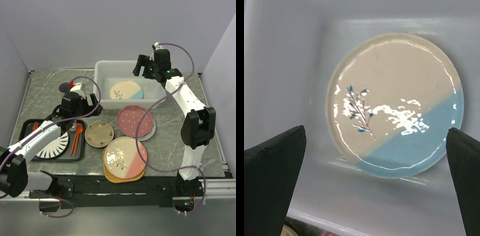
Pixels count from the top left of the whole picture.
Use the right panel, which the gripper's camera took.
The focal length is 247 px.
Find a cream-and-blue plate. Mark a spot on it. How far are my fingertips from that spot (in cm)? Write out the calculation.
Where the fingertips would meet: pixel (373, 133), depth ≈ 14.9 cm
Cream-and-blue plate: pixel (394, 104), depth ≈ 36.3 cm
Forward = object depth − fingertip depth = 36.3 − 14.9 = 21.4 cm
Right of the fingertips ≈ 2.2 cm
Down from the fingertips ≈ -1.6 cm
Straight-line distance = √(forward² + right² + down²) = √(21.4² + 2.2² + (-1.6)²) = 21.6 cm
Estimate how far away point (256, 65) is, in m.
0.33
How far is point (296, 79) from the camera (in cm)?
39.5
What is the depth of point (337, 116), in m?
0.39
